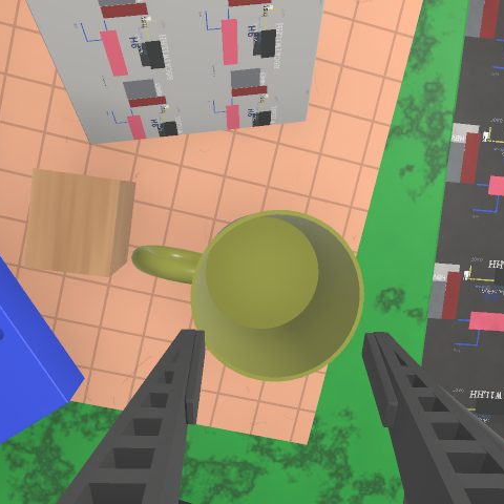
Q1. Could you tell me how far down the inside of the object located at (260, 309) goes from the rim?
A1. 63 mm

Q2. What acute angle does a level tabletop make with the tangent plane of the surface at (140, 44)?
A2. 56°

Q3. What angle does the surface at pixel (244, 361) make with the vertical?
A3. 4°

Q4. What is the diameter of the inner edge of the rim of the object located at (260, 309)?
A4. 71 mm

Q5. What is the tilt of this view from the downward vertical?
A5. 9°

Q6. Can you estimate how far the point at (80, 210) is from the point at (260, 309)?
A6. 112 mm

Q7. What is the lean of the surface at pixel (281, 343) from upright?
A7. 4°

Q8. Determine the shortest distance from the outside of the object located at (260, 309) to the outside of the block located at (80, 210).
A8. 8 mm

